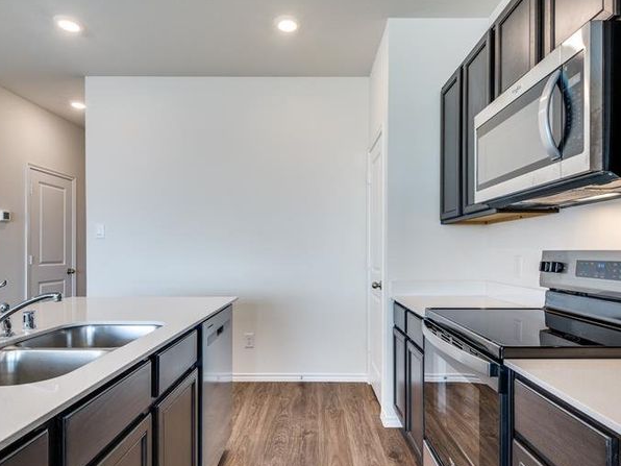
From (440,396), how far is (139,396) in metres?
1.15

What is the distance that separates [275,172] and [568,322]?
2.62 m

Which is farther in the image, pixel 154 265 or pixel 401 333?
pixel 154 265

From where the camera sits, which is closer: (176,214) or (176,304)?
(176,304)

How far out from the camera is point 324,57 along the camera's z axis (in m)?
3.34

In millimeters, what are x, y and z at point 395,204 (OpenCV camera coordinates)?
(550, -176, 2736)

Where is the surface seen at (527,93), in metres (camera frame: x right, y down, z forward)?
(0.78, -0.50, 1.55)

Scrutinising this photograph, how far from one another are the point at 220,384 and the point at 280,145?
2.24m

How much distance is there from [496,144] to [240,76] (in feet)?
8.32

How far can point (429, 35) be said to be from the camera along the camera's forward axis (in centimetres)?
281

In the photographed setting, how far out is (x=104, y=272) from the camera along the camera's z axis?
3.65 m

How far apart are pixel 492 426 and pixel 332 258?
2.49 m

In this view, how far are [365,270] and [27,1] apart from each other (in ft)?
9.65

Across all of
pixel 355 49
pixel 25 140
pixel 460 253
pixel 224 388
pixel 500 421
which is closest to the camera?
pixel 500 421

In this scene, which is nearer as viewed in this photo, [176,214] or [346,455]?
[346,455]

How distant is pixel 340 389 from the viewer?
3.36 metres

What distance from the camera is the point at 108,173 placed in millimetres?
3687

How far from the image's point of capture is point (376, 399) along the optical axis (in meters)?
3.09

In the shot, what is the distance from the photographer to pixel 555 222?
196cm

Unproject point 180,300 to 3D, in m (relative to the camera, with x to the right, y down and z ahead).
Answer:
(-0.72, 0.38, 2.30)

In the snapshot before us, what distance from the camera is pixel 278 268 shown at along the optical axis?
3635 millimetres

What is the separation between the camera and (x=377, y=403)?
302 cm

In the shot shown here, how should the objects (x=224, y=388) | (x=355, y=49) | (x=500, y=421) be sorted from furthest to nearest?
(x=355, y=49)
(x=224, y=388)
(x=500, y=421)
